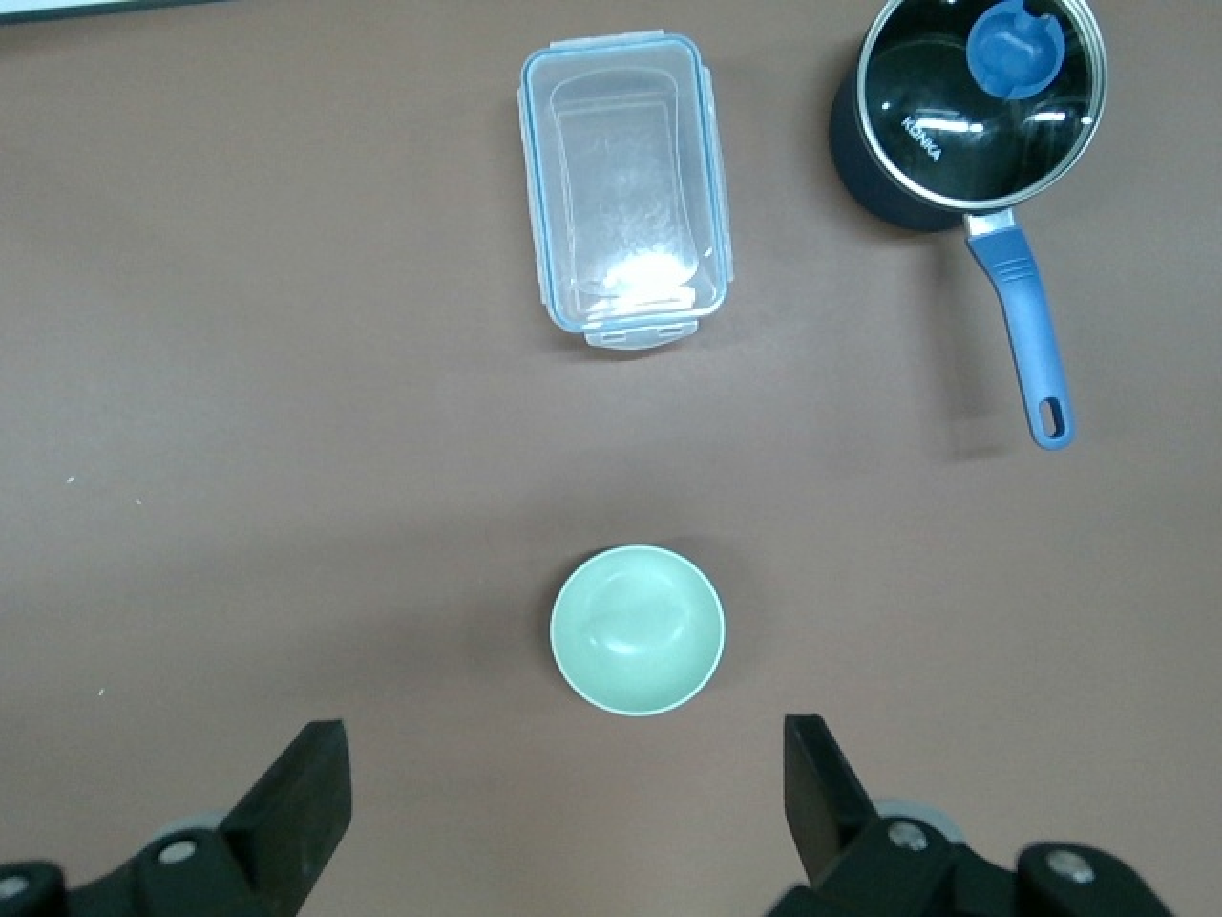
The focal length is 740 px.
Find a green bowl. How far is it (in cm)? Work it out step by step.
Position in the image: (638, 621)
Edge pixels: (553, 609), (720, 651)
Size in pixels = √((720 − 553)² + (651 − 609)²) = 172 px
True size ≈ 13.8 cm
Distance from the camera = focal length × true size ÷ size in pixels = 740 × 13.8 ÷ 172 = 59.4 cm
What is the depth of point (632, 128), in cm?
54.6
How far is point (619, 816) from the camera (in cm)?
63.8
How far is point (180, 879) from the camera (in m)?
0.097
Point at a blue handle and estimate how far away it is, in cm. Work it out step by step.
Position in the image: (1003, 253)
Edge pixels: (994, 232), (1065, 445)
Size in pixels = √((1065 − 994)² + (445 − 232)²) = 225 px
True size ≈ 16.4 cm
Distance from the camera = focal length × true size ÷ size in pixels = 740 × 16.4 ÷ 225 = 53.9 cm
